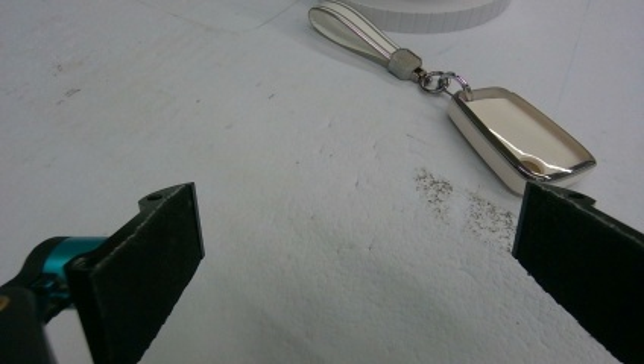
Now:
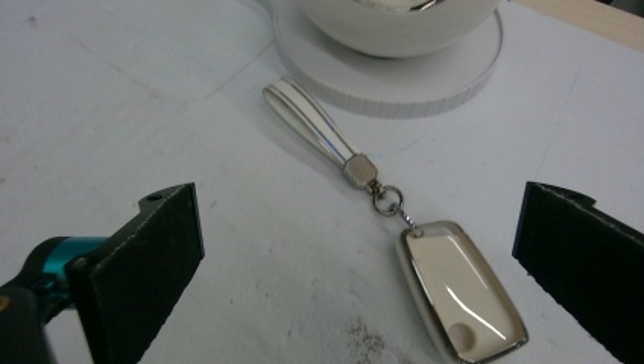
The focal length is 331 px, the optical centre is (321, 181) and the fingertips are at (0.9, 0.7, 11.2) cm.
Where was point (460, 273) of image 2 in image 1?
[519, 122]
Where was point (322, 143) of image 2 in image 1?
[367, 41]
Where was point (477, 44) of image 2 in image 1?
out of view
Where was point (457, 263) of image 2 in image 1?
[514, 115]
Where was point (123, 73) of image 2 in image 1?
[180, 17]
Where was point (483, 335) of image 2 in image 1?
[548, 169]
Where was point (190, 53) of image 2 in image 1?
[238, 2]
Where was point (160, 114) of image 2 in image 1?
[215, 41]
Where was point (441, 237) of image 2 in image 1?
[493, 99]
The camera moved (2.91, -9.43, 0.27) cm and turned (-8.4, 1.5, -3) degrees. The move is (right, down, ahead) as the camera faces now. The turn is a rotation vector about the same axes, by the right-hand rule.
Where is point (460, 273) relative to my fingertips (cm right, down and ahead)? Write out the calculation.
In image 1: (519, 122)
Lens distortion: small
With the camera's turn undone = (519, 122) rotated by (8.4, -1.5, 3) degrees = (518, 82)
Shift in y = 82 - 273 = -191 px
Pixels from centre = 82 - 181 = -99 px
Depth = (focal length × move down - pixels from centre × move ahead) / shift = (331 × (-9.43) - (-99) × 0.27) / (-191) = (-3121.33 - (-26.73)) / (-191) = -3094.6 / (-191) = 16.2 cm
Right of the camera = (x - centre x) × depth / focal length = (460 - 321) × 16.2 / 331 = 6.8 cm
Down from the camera = (y - centre y) × depth / focal length = (273 - 181) × 16.2 / 331 = 4.5 cm
Offset = (right, down, depth) - fingertips = (6.8, 4.5, 16.2) - (0.9, 0.7, 11.2) = (5.9, 3.8, 5.0) cm
Would closing now pinch that exact spot? no
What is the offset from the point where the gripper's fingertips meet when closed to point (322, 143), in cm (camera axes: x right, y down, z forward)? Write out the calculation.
In image 1: (367, 41)
Lens distortion: small
With the camera's turn undone = (367, 41) rotated by (8.4, -1.5, 3) degrees = (371, -17)
Shift in y = -17 - 143 = -160 px
Pixels from centre = -17 - 181 = -198 px
Depth = (focal length × move down - pixels from centre × move ahead) / shift = (331 × (-9.43) - (-198) × 0.27) / (-160) = (-3121.33 - (-53.46)) / (-160) = -3067.87 / (-160) = 19.2 cm
Right of the camera = (x - centre x) × depth / focal length = (322 - 321) × 19.2 / 331 = 0.1 cm
Down from the camera = (y - centre y) × depth / focal length = (143 - 181) × 19.2 / 331 = -2.2 cm
Offset = (right, down, depth) - fingertips = (0.1, -2.2, 19.2) - (0.9, 0.7, 11.2) = (-0.8, -2.9, 8.0) cm
Would closing now pinch that exact spot? no
